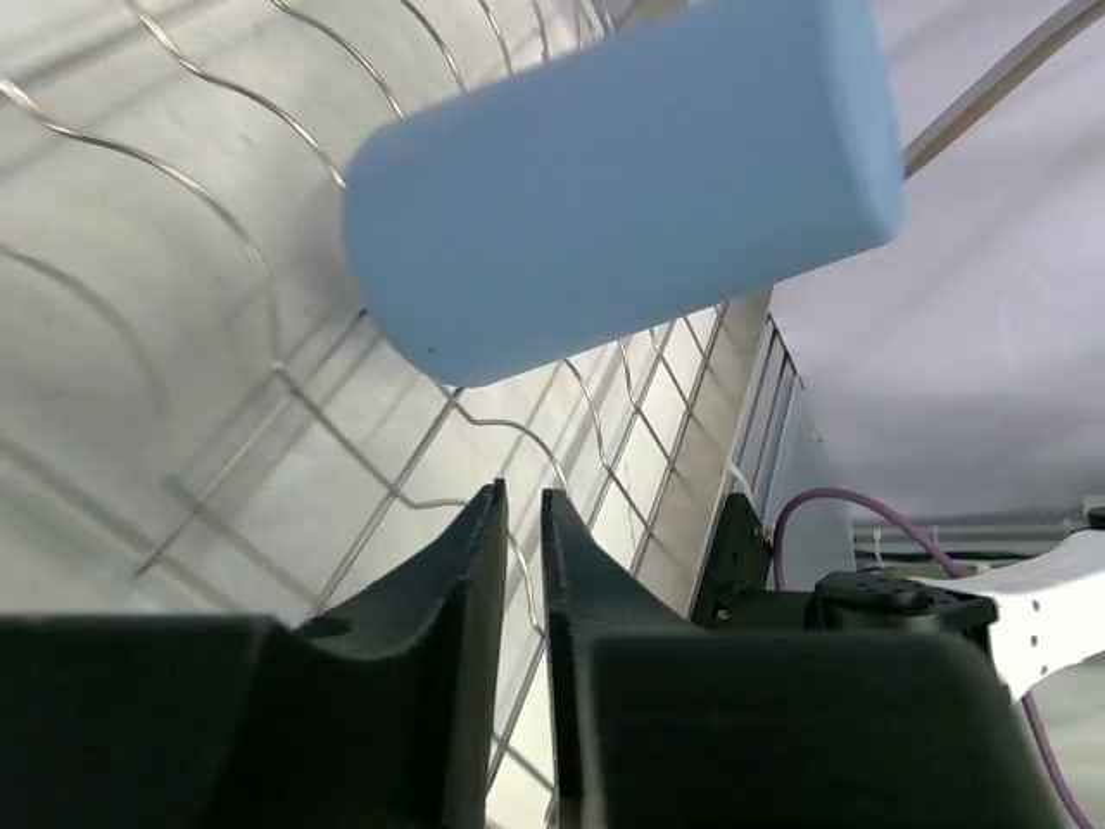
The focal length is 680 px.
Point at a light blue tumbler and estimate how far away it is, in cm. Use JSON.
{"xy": [681, 164], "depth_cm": 14.3}
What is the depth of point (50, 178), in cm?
17.9
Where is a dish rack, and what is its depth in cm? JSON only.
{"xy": [220, 444], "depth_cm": 20.5}
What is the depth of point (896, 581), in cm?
37.2
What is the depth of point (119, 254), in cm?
19.0
